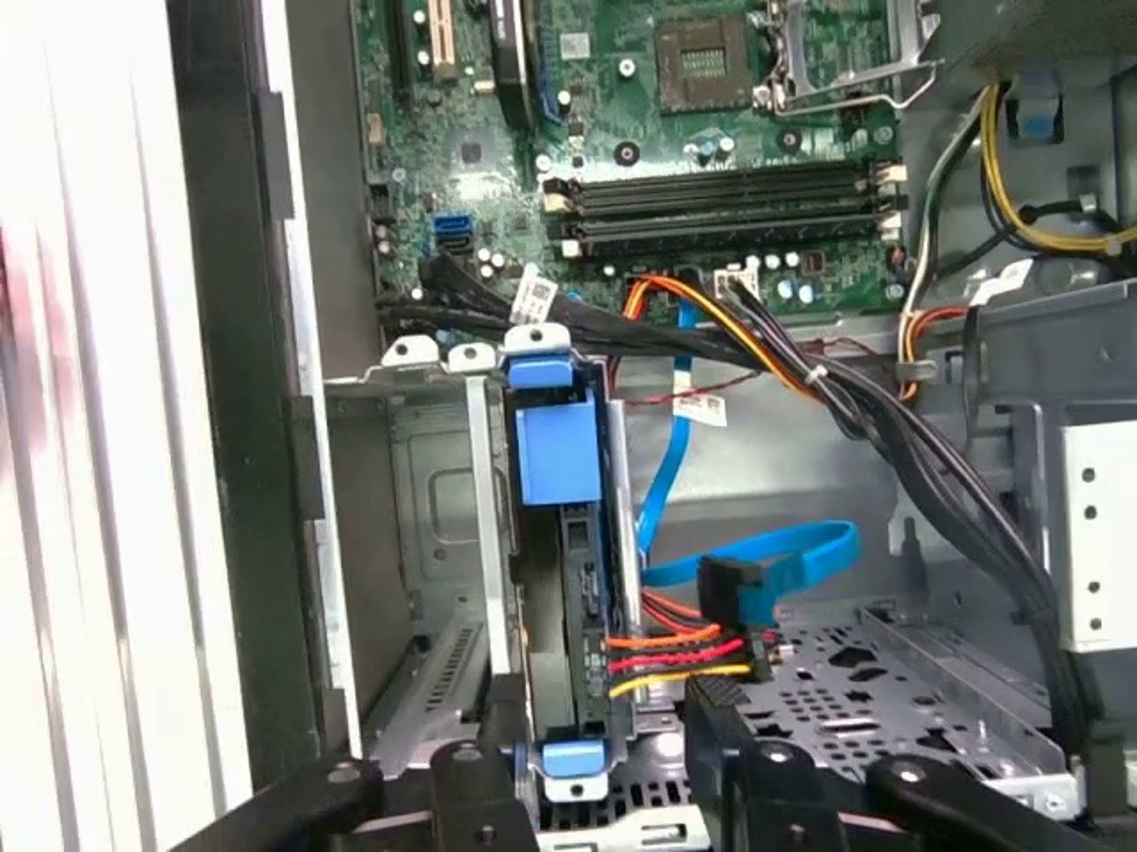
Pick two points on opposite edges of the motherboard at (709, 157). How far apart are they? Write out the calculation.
Real span ≈ 24.5 cm
Endpoints: (366, 157), (898, 157)
Apparent span = 898 - 366 = 532 px
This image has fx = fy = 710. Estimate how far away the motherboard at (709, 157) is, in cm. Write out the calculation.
Depth = focal length · real span / apparent span = 710 · 24.5 / 532 = 32.7 cm
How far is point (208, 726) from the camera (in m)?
0.358
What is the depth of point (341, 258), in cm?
27.4
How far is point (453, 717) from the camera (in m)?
0.231
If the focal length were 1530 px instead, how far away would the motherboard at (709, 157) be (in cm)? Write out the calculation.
Depth = focal length · real span / apparent span = 1530 · 24.5 / 532 = 70.5 cm
